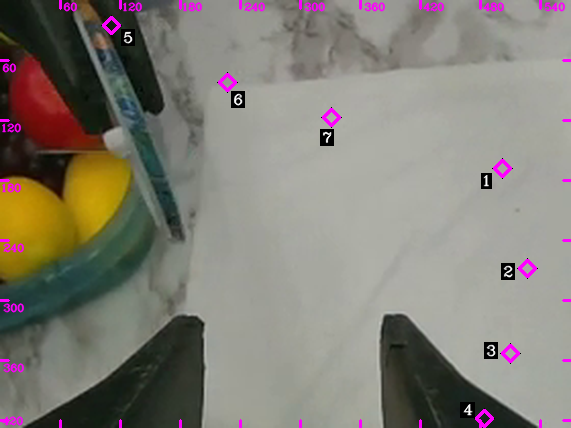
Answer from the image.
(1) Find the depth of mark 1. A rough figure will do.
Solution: It's roughly 23 inches from the lens.
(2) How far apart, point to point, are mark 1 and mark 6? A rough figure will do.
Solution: It comes to 10 inches.
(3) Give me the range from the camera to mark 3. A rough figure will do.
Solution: Estimated at 20 inches.
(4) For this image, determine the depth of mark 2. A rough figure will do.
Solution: About 21 inches.
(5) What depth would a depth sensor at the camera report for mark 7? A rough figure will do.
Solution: It's about 25 inches away.
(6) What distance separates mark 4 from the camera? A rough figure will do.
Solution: 4 inches.
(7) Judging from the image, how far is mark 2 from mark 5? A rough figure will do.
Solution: Around 17 inches.
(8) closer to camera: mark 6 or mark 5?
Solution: Mark 5 is in front.
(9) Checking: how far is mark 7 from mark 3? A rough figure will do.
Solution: Around 10 inches.
